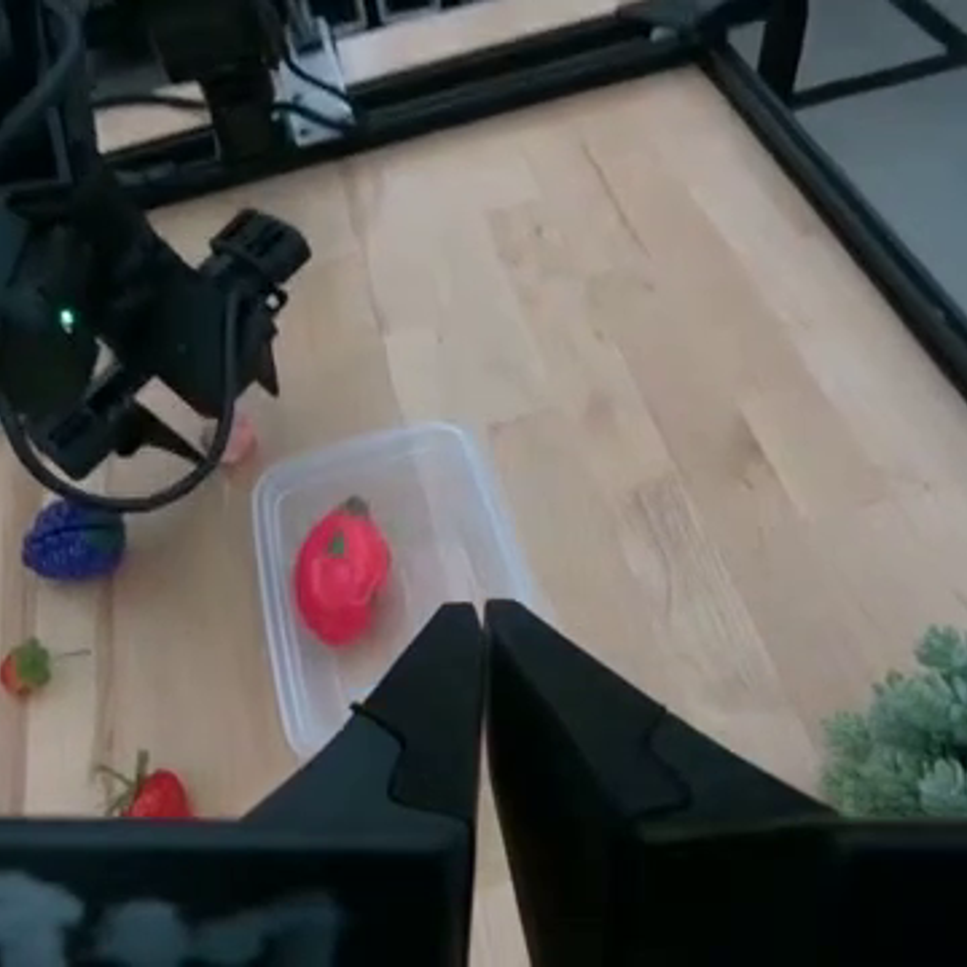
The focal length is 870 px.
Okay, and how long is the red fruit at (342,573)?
Approx. 6.9 centimetres.
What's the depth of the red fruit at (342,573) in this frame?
Approx. 42.8 centimetres.
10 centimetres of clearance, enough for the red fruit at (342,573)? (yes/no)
Yes.
